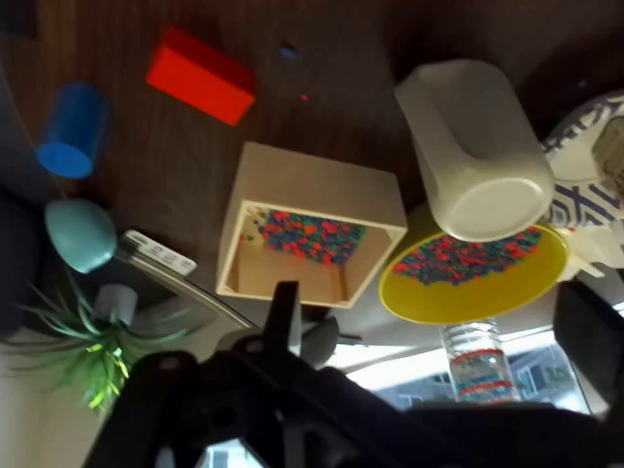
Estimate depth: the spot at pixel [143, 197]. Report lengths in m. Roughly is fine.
0.44 m

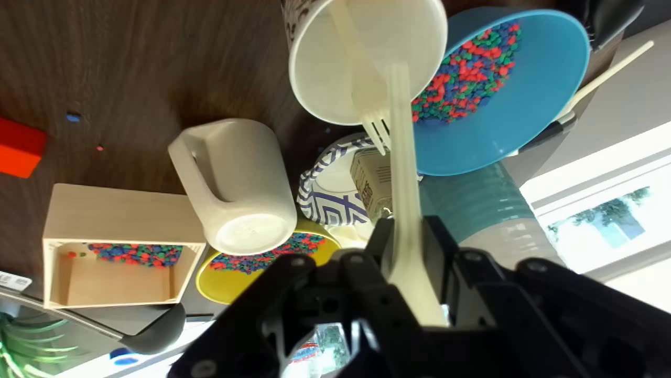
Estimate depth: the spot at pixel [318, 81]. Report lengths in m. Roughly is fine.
0.23 m

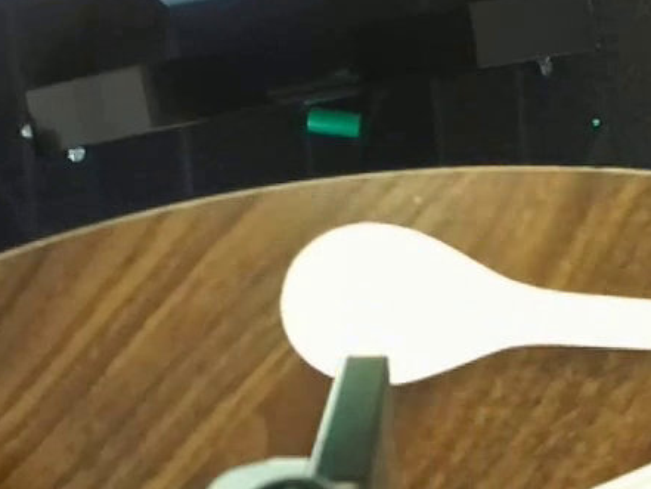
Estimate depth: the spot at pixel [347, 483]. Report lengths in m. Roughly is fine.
0.13 m

